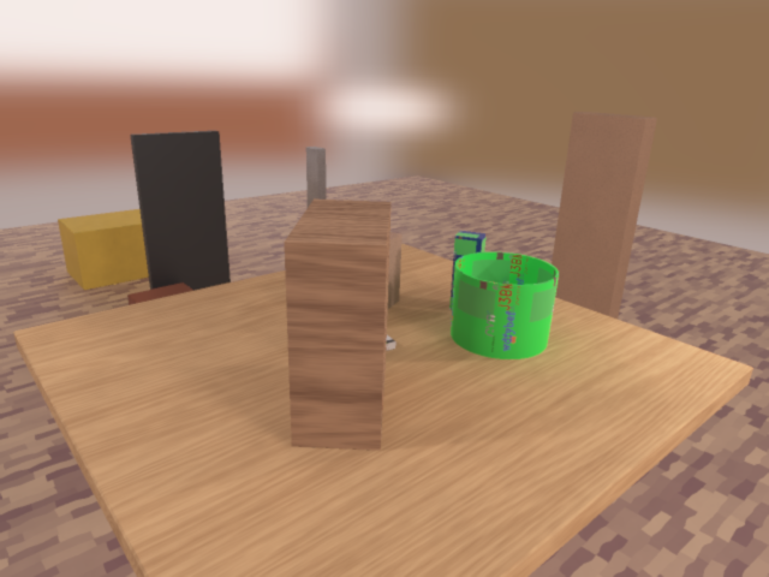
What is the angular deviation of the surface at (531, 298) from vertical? 0°
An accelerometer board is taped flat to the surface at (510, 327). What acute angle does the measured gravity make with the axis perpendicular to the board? 89°
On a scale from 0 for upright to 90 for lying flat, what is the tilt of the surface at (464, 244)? 0°
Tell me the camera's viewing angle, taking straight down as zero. 69°
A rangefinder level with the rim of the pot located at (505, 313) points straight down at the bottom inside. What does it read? 11 cm
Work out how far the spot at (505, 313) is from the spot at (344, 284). 33 cm
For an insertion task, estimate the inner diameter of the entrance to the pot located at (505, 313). 15 cm
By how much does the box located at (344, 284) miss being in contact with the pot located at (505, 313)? 13 cm
